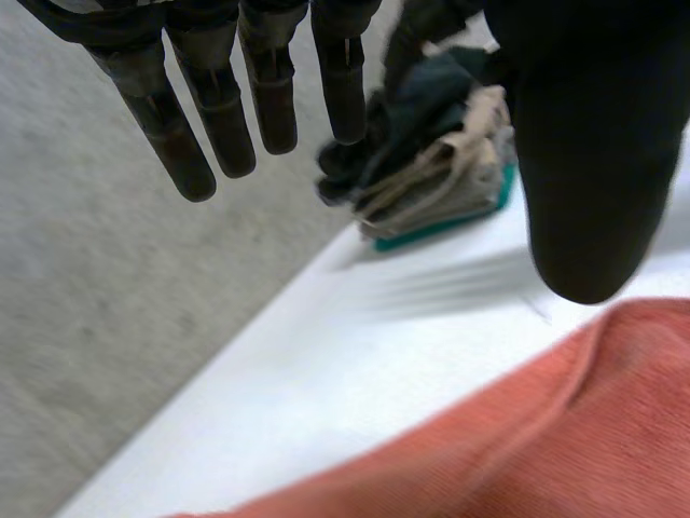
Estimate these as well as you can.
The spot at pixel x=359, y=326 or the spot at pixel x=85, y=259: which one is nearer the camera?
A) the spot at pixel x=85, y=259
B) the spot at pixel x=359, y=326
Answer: B)
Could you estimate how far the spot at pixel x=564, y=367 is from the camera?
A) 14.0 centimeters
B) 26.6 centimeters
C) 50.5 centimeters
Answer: B)
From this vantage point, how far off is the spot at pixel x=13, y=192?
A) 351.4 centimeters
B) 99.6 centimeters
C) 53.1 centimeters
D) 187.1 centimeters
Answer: C)
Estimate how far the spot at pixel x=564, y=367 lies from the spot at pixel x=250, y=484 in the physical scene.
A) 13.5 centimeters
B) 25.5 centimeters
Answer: B)
